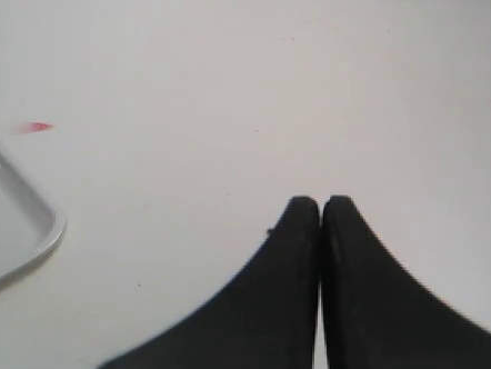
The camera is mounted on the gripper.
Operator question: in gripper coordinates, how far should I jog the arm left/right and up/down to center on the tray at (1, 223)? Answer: 8.3 in left / 5.1 in down
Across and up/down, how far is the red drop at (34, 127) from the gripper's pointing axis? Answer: 9.2 in left / 4.0 in down
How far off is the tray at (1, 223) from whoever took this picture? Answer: Roughly 14.9 in
